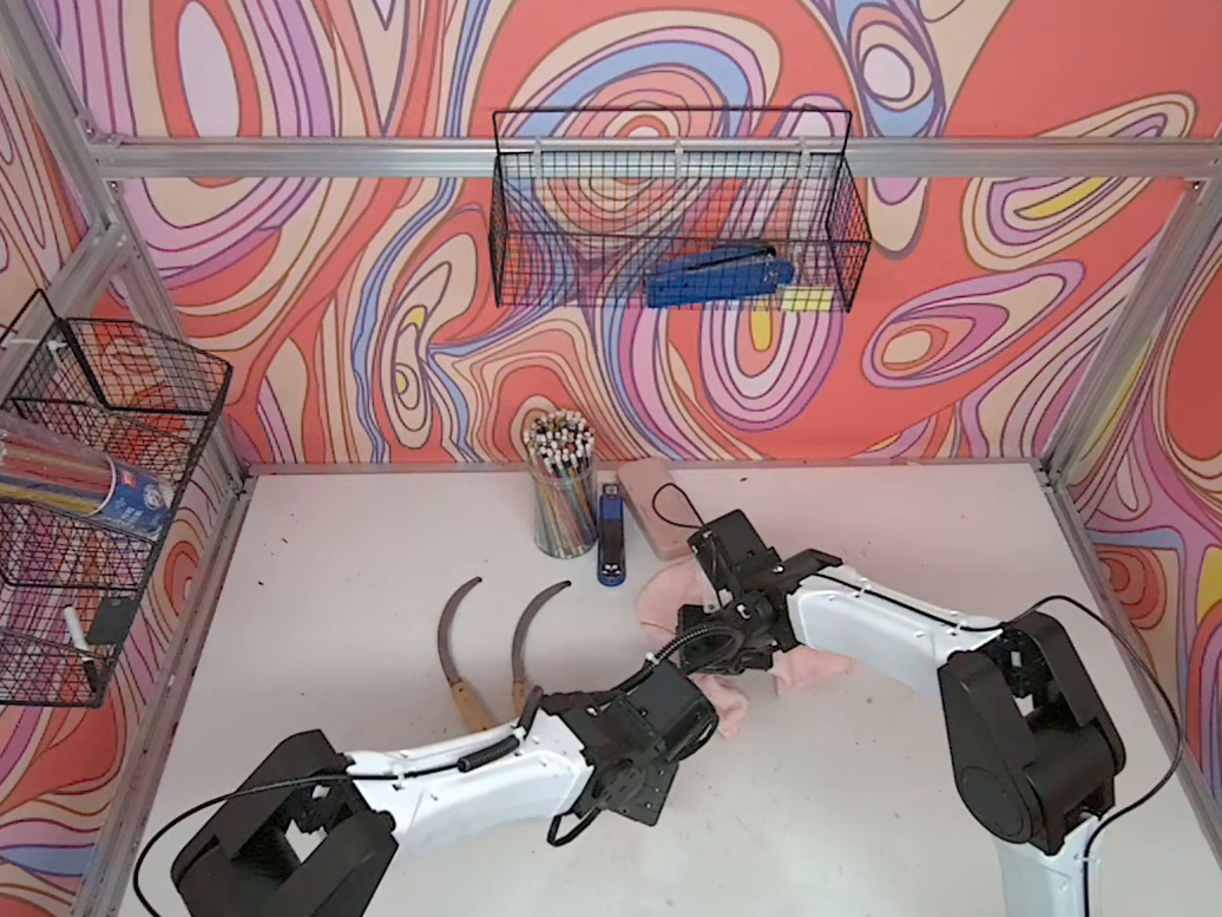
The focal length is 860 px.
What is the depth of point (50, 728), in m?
0.872
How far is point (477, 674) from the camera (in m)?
1.005
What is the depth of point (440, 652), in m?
1.025
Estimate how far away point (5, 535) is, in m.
0.685
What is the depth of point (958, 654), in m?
0.572
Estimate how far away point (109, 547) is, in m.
0.732
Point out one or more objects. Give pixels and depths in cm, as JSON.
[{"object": "blue cap pencil tube", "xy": [61, 472], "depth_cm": 70.6}, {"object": "cup of coloured pencils", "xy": [566, 519], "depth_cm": 107.6}, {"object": "blue stapler", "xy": [611, 500], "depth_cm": 115.2}]
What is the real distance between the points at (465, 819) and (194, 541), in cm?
81.7
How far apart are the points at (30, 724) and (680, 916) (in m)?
0.663
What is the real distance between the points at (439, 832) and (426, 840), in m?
0.013
